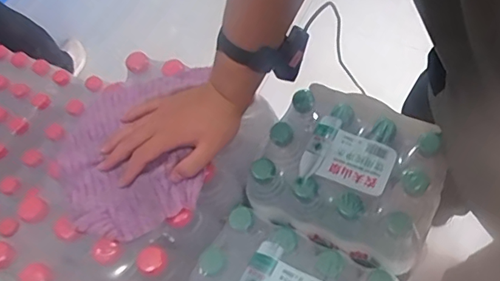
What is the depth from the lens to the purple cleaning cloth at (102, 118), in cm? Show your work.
Edges: (133, 80), (133, 240)
True size across the view ≈ 20.6 cm
Apparent size = 240 - 80 = 160 px
Focal length ≈ 480 px
Depth = focal length × true size / apparent size = 480 × 20.6 / 160 = 61.8 cm
